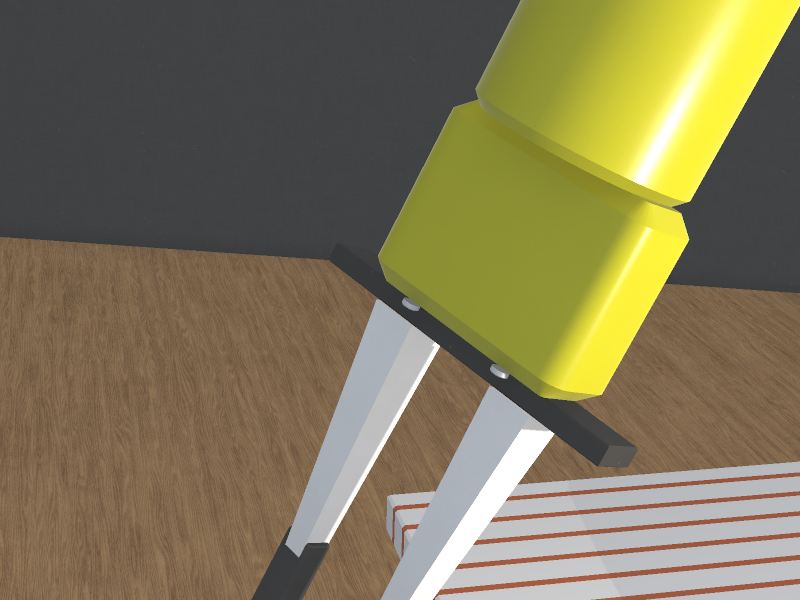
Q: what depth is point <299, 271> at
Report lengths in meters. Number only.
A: 4.18
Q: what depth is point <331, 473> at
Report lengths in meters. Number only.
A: 0.40
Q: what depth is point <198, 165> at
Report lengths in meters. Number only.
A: 4.25
